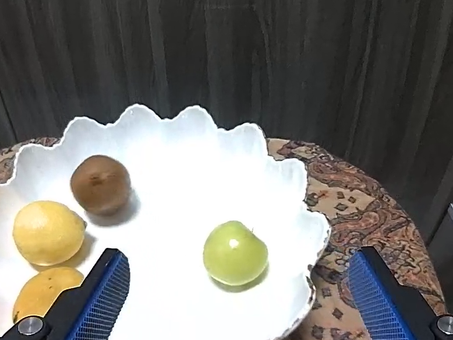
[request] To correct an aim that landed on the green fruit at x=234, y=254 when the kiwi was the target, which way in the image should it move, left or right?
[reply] Left.
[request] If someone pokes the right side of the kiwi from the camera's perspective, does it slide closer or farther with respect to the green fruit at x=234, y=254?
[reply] Farther.
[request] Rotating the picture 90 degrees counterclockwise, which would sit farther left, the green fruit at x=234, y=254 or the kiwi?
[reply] The kiwi.
